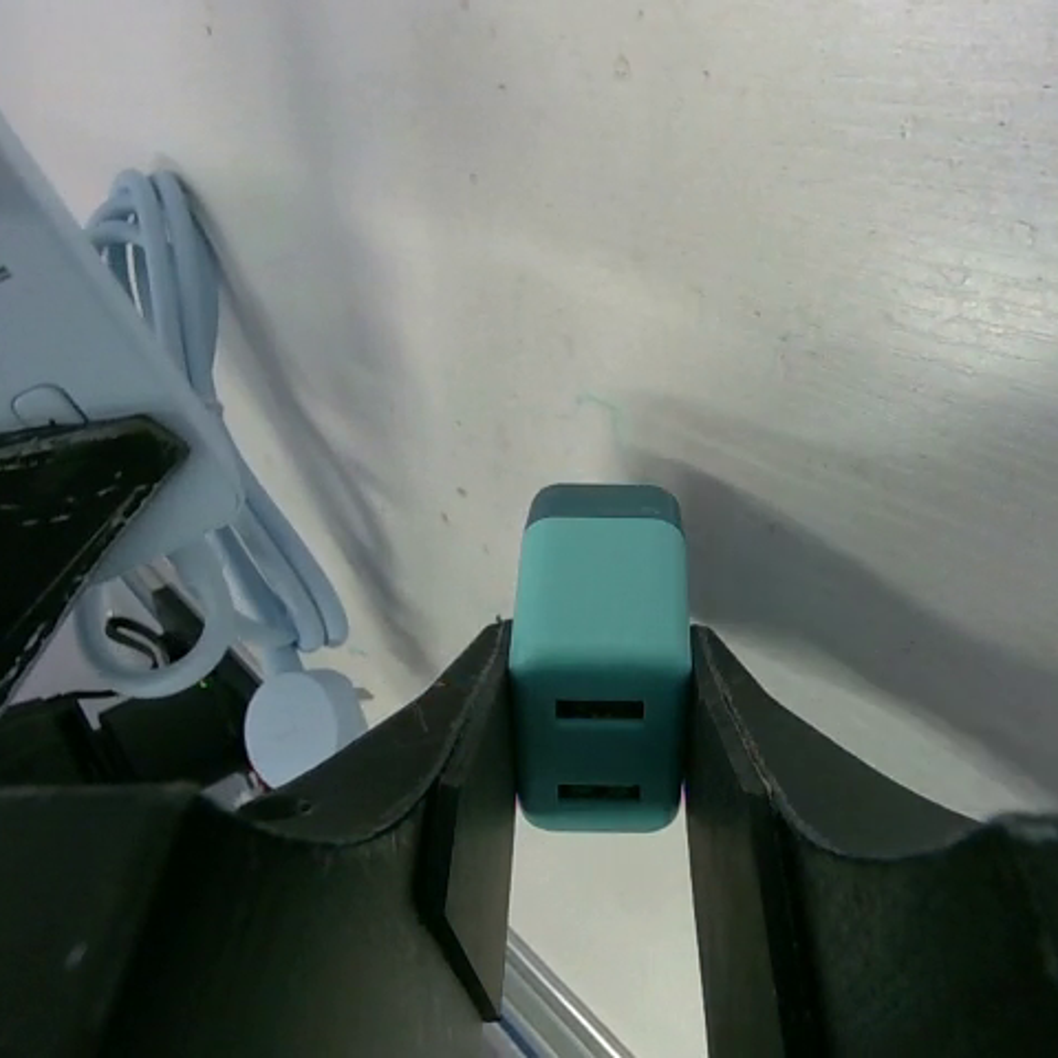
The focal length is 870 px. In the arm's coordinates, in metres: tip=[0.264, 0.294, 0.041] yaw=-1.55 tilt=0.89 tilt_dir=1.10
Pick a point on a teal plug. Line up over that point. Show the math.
Teal plug: at (600, 640)
Going straight down, the gripper lands at: (721, 584)
Error right in the picture ≈ 0.015 m, after correcting for the viewing angle (in raw pixels, the point is left of the landing spot)
Error up in the picture ≈ 0.017 m, after correcting for the viewing angle (in raw pixels, the point is below the landing spot)
Picture right, in the arm's axes = (cos(yaw), sin(yaw)) = (cos(-1.55), sin(-1.55)) = (0.021, -1.000)
Picture up, in the arm's axes = (-sin(yaw), cos(yaw)) = (1.000, 0.021)
Move = error right * picture right + error up * picture up = 0.015 * (0.021, -1.000) + 0.017 * (1.000, 0.021) = (0.017, -0.015) m
Target = tip + move = (0.264, 0.294) + (0.017, -0.015) = (0.281, 0.279) m
Distance to move = sqrt(0.017^2 + (-0.015)^2) = 0.023 m
Lined up before moving (within 0.02 m)? 0.023 >= 0.02, so no
